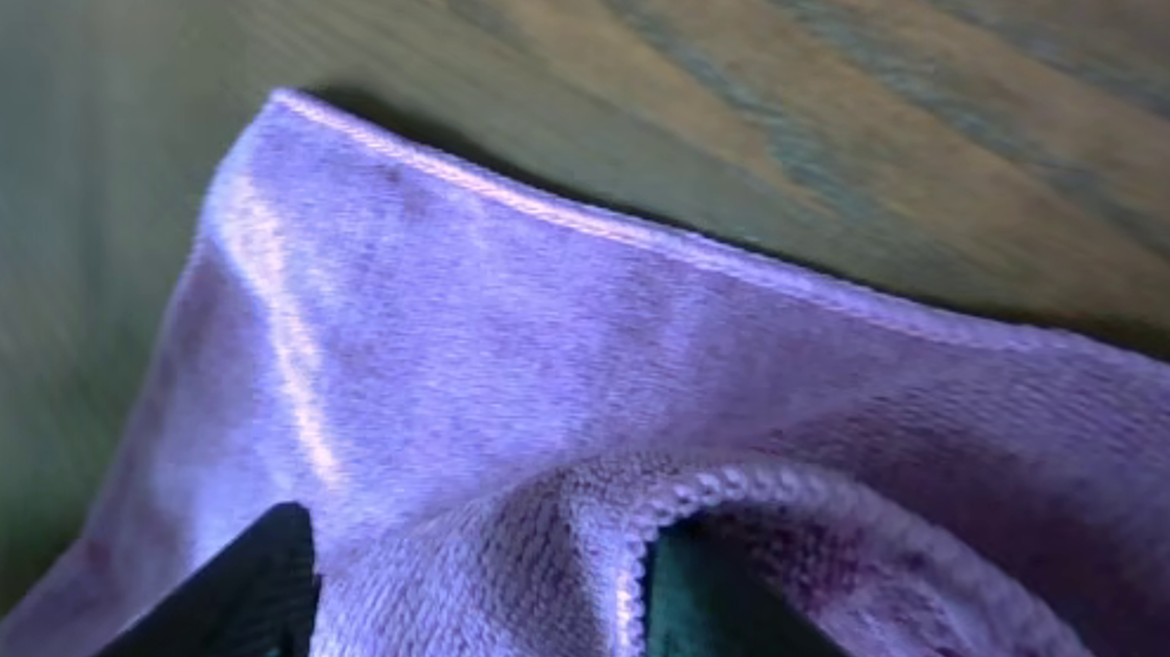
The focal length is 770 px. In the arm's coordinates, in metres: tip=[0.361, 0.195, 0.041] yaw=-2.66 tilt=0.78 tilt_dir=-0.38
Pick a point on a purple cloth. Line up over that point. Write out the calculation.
Purple cloth: at (483, 365)
Where the gripper would land: (629, 506)
Gap right in the picture ≈ -0.030 m
Gap up in the picture ≈ 0.026 m
Picture right, in the arm's axes = (cos(yaw), sin(yaw)) = (cos(-2.66), sin(-2.66)) = (-0.886, -0.463)
Picture up, in the arm's axes = (-sin(yaw), cos(yaw)) = (0.463, -0.886)
Move = gap right · picture right + gap up · picture up = -0.030 · (-0.886, -0.463) + 0.026 · (0.463, -0.886) = (0.039, -0.009) m
Goal = tip + move = (0.361, 0.195) + (0.039, -0.009) = (0.400, 0.186) m
Length of the move = √(0.039² + (-0.009)²) = 0.040 m
Lined up before moving (within 0.02 m)? 0.040 ≥ 0.02, so no
